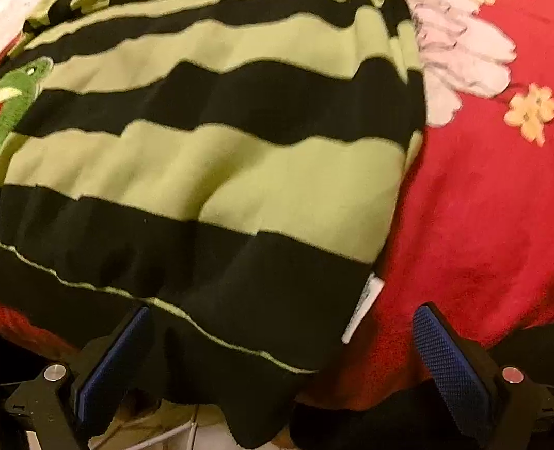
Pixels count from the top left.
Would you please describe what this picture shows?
A robot gripper's two fingers are in front of a piece of green and black striped fabric, with red floral fabric beside it.
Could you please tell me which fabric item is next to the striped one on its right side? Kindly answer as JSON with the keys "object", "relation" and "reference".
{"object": "red floral fabric", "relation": "next to, on the right of", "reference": "striped fabric"}
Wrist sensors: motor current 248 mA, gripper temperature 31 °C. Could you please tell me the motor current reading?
It is 248 mA.
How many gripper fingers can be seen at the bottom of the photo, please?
There are two gripper fingers.
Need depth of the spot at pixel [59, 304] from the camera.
Approximately 132mm.
